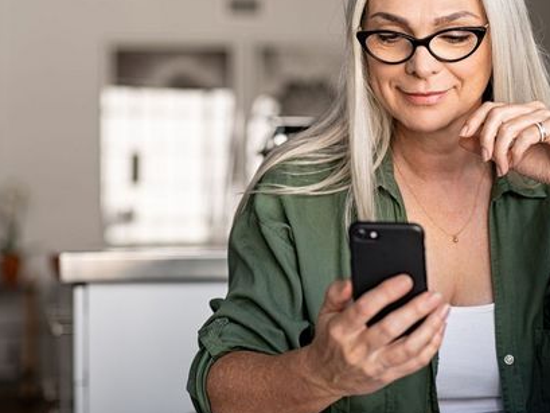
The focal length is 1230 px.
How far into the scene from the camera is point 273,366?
59.4 inches

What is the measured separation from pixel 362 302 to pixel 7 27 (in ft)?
27.3

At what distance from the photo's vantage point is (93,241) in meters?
9.26

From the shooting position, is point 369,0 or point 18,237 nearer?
point 369,0

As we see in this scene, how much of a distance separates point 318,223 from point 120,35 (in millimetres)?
7649

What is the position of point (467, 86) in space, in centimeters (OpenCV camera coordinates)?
(28, -17, 177)

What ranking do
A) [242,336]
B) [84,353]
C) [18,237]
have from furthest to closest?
1. [18,237]
2. [84,353]
3. [242,336]

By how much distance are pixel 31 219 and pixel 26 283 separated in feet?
2.10

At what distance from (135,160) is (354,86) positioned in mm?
7593

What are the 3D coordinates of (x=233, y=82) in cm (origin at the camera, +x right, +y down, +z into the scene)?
(-32, -94, 935)

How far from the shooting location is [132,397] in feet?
9.84

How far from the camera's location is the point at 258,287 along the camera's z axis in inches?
68.0

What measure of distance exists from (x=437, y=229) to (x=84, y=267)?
1259mm

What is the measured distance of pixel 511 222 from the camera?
1.84 m

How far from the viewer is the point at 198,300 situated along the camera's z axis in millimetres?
3023

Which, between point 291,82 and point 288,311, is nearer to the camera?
point 288,311

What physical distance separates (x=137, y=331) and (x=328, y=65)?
6.63 m

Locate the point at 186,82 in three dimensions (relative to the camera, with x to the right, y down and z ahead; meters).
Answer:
(-0.67, -0.94, 9.32)

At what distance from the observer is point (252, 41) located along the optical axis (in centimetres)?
935

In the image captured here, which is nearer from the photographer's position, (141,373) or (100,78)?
(141,373)

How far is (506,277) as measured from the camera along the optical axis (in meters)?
1.81

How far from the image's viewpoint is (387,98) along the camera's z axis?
1785 millimetres

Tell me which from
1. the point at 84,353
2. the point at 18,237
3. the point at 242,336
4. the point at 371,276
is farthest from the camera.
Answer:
the point at 18,237
